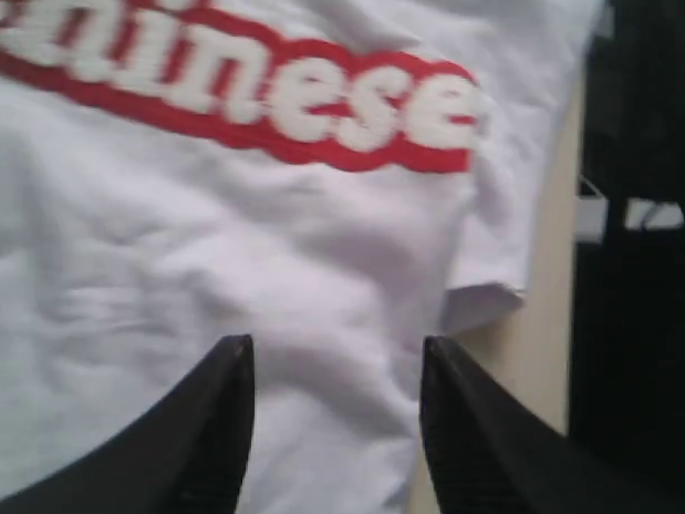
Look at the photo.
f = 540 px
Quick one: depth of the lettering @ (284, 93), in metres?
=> 0.253 m
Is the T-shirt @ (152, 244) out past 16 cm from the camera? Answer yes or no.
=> Yes
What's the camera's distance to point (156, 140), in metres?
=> 0.239 m
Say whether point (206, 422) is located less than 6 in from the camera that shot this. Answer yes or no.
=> Yes
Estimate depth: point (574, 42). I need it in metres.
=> 0.306 m
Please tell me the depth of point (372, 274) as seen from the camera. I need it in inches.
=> 10.0 in
